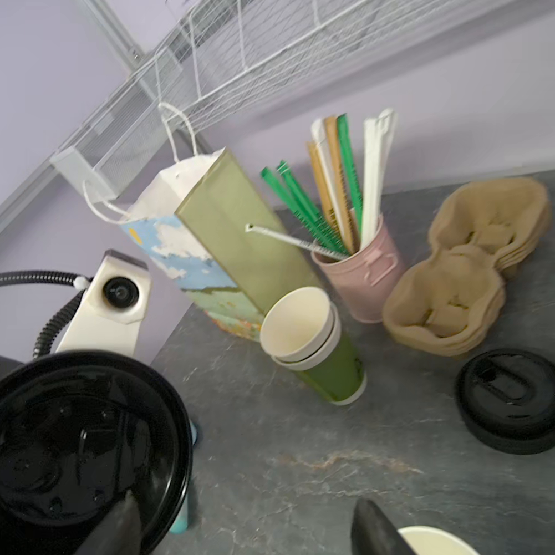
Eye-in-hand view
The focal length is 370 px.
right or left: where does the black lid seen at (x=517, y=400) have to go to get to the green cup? left
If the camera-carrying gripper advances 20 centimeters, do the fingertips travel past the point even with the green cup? nope
